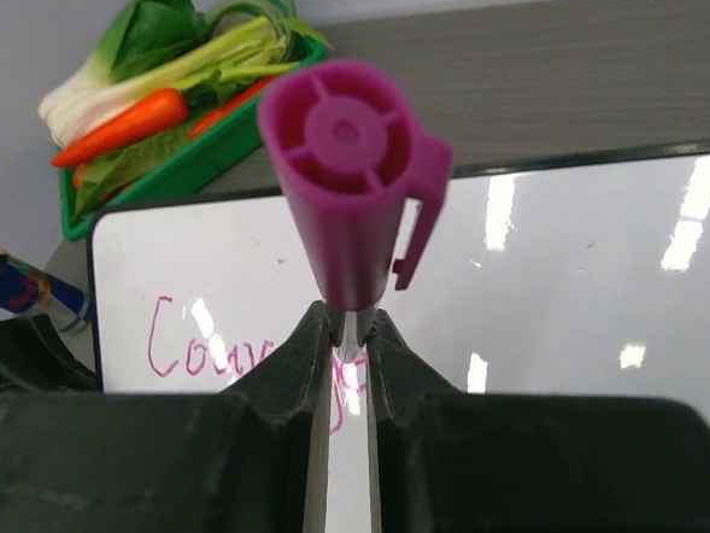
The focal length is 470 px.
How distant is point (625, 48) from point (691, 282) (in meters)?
0.348

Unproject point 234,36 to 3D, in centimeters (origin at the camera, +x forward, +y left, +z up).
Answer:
(54.4, 14.0, 26.7)

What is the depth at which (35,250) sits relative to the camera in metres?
0.678

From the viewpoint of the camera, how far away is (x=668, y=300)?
179mm

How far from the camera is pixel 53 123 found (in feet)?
1.813

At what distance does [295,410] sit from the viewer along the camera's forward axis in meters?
0.069

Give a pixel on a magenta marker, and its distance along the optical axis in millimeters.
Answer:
(347,177), 53 millimeters

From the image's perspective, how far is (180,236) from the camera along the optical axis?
0.926 ft

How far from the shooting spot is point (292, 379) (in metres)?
0.087

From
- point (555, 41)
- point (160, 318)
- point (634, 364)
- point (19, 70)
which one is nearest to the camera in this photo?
point (634, 364)

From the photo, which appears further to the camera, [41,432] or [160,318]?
[160,318]

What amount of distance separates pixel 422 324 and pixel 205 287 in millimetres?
132

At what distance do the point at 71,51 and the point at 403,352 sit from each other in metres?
0.781

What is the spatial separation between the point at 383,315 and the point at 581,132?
1.163ft

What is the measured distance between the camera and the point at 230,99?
0.547 metres

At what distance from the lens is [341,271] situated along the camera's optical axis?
2.86 inches

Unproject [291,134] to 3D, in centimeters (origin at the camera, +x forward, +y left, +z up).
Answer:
(5.4, 0.7, 1.5)

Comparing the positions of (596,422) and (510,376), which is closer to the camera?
(596,422)
